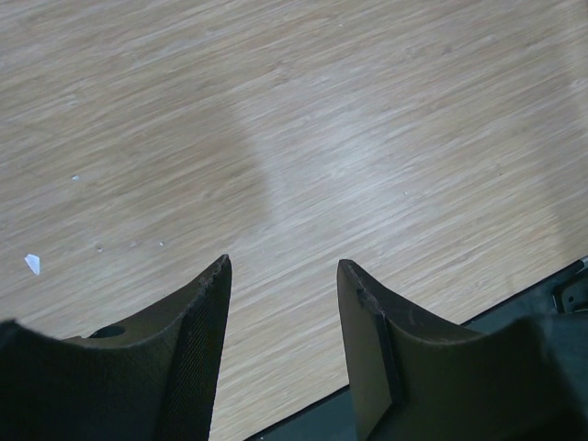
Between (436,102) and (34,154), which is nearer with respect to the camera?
(34,154)

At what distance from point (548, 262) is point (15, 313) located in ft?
1.57

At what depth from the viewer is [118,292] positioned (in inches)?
11.02

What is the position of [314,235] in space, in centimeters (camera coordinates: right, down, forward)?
(1.7, 1.1, 30.5)

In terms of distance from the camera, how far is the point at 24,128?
0.25 m

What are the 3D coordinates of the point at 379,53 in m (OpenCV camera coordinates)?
(0.068, -0.136, 0.288)

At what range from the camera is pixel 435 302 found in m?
0.34

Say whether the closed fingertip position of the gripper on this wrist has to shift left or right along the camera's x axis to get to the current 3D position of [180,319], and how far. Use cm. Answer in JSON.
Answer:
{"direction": "left", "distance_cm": 2.4}

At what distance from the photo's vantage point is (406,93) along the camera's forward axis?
29.9 cm

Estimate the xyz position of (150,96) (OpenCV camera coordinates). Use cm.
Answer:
(-10.5, -9.2, 25.9)

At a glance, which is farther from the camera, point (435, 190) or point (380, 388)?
point (435, 190)

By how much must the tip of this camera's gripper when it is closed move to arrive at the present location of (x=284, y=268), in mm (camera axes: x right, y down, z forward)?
(-5, 21, 156)

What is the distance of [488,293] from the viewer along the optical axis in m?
0.35

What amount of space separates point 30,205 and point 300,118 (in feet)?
0.68

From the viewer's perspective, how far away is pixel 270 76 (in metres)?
0.27

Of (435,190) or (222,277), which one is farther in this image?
(435,190)

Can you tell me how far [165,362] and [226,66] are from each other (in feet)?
0.80

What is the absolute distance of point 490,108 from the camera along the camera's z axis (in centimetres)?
31.7

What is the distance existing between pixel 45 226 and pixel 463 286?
0.36m

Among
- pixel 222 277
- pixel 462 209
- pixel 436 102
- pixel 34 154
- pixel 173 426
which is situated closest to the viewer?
pixel 173 426

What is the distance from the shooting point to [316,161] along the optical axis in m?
0.29

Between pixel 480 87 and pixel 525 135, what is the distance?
0.213 feet

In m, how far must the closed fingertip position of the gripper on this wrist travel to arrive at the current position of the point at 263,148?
0.16

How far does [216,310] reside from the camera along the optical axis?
117mm

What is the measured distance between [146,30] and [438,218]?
0.28 meters

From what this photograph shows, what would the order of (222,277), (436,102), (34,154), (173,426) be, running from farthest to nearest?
(436,102) > (34,154) > (222,277) > (173,426)

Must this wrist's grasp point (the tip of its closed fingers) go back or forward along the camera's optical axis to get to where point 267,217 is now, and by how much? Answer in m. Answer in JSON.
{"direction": "forward", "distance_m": 0.145}
